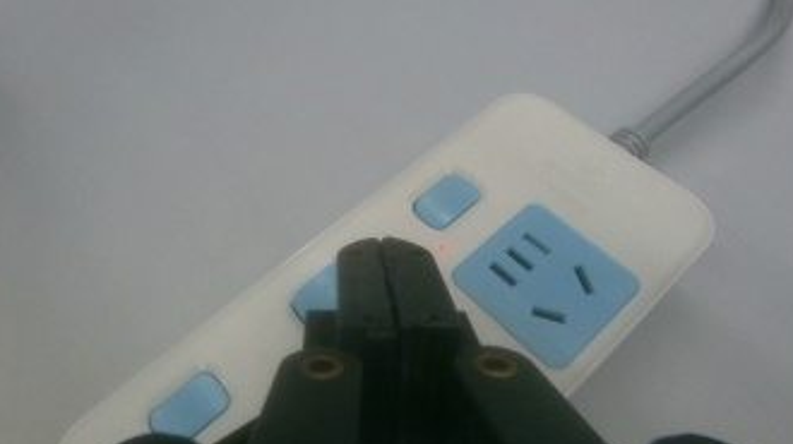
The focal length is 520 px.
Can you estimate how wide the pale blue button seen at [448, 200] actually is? Approximately 11 millimetres.
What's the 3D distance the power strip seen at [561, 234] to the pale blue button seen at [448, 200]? Just about 30 millimetres.
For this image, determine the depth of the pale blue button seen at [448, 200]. I'd say 142 millimetres.
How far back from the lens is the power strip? It's roughly 135 millimetres from the lens.
